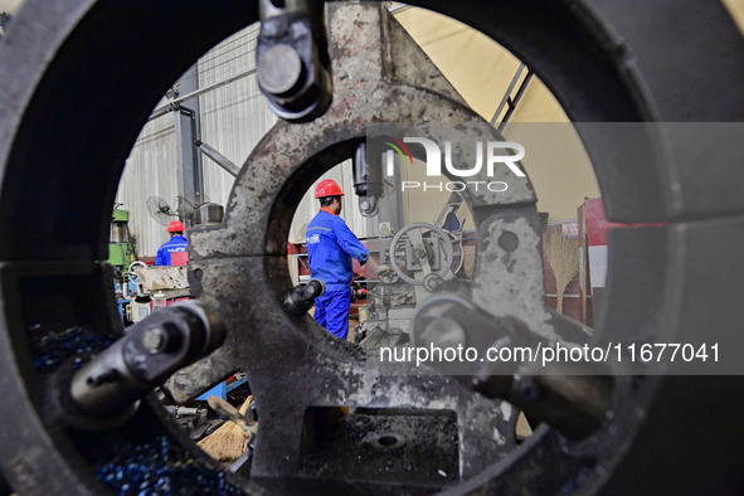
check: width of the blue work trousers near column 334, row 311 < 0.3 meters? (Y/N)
N.
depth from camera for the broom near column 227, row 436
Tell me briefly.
Roughly 2.45 meters.
